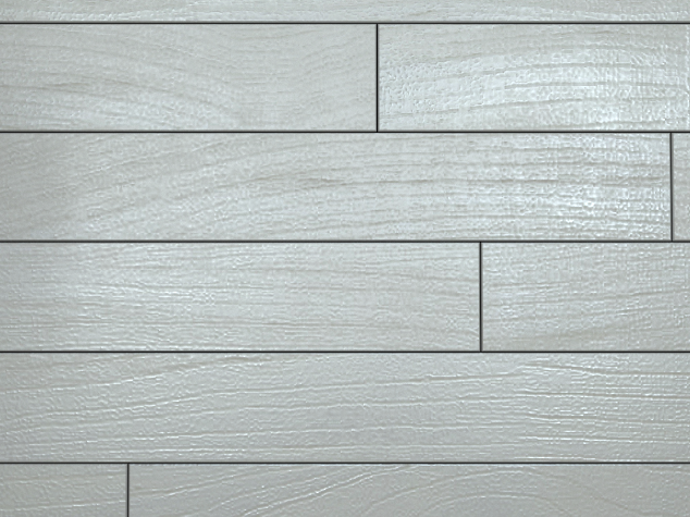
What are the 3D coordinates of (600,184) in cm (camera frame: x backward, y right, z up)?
(-115, 30, 9)

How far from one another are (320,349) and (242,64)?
353mm

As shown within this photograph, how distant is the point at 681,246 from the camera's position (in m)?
1.15

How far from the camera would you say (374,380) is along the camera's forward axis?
115cm

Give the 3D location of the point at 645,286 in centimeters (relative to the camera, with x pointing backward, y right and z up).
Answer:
(-115, 36, -3)

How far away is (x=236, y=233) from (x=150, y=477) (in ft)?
1.00

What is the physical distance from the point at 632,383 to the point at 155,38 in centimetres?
70

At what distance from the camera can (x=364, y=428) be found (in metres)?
1.15

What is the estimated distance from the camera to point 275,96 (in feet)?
3.76

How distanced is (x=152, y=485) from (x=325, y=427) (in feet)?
0.71

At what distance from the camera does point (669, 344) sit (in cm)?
115

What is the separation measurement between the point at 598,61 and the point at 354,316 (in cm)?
42

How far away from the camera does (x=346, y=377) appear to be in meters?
1.15

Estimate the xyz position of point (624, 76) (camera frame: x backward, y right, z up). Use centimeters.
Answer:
(-116, 33, 22)

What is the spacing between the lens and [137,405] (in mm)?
1142

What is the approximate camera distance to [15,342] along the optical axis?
1139mm

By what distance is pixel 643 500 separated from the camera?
115 centimetres

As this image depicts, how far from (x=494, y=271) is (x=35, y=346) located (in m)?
0.55
